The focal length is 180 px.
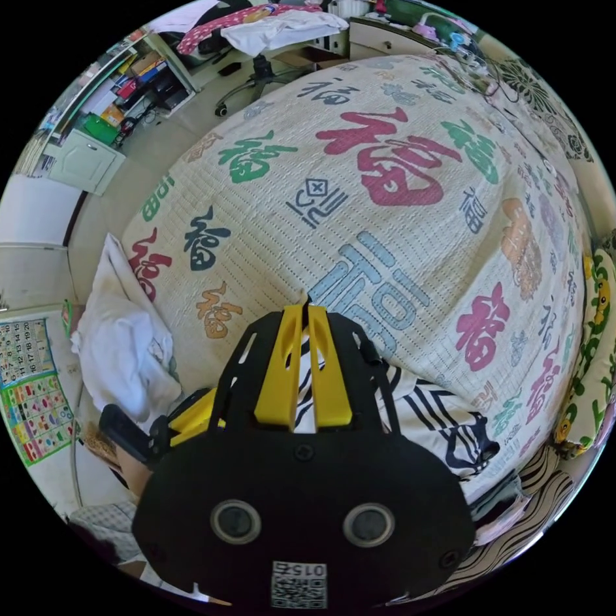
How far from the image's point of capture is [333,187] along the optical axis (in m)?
0.198

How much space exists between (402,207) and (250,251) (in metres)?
0.197

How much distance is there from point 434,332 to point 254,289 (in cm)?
23.0

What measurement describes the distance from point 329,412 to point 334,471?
0.074 feet

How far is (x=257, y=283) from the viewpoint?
21.1cm

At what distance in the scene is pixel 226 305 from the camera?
216 millimetres

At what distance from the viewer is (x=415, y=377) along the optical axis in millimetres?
204

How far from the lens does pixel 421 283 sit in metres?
0.197

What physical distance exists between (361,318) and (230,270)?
0.555 ft

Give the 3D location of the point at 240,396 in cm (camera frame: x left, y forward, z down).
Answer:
(2.6, 6.3, 3.4)

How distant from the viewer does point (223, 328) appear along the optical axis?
0.716ft

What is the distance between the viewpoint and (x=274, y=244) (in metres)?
0.206

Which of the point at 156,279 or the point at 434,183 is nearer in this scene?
the point at 434,183

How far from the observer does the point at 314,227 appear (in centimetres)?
20.2

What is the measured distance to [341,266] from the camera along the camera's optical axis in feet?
0.665

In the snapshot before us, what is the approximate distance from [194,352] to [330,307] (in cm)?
19.7

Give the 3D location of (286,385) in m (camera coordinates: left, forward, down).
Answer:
(0.008, 0.068, 0.031)

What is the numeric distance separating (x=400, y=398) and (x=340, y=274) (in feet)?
0.591

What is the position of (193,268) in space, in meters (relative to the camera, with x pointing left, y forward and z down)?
(0.157, 0.217, -0.055)
